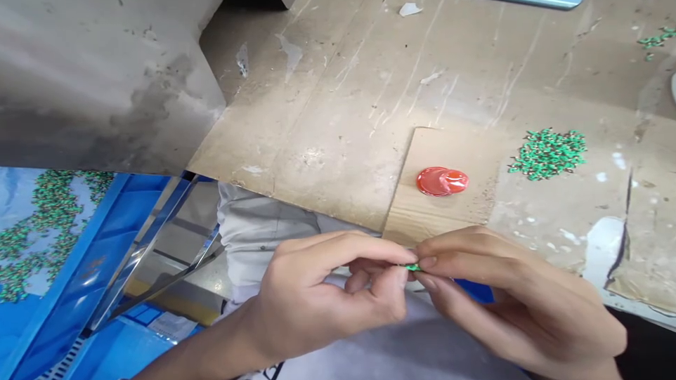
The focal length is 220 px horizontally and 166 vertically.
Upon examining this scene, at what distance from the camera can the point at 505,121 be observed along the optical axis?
0.769 ft

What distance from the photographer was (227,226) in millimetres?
401

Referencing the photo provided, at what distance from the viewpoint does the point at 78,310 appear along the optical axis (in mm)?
439

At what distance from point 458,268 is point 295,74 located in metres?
0.262

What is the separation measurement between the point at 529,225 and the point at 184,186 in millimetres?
561

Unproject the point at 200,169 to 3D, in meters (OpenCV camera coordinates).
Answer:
(-0.153, -0.031, 0.225)

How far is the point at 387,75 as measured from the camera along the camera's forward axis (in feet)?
0.742

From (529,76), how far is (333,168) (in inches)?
9.07

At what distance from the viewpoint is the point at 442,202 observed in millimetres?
233

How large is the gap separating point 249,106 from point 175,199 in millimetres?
380

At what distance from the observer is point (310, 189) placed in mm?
231

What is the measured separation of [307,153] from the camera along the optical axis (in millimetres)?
227

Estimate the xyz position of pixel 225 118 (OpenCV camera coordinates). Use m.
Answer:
(-0.125, -0.106, 0.222)

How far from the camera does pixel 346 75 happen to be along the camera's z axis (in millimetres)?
224

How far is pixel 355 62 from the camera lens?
0.223 meters

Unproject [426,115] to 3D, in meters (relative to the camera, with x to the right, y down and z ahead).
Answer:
(0.089, -0.103, 0.230)

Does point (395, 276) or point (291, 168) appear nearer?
point (395, 276)

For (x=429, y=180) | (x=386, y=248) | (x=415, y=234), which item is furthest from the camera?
(x=415, y=234)

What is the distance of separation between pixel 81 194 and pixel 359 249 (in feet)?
2.310

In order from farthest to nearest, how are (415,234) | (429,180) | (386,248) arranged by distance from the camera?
(415,234) → (429,180) → (386,248)

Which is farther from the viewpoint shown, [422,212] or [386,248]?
[422,212]

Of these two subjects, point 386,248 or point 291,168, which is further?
point 291,168

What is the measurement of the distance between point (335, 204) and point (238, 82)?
0.685ft
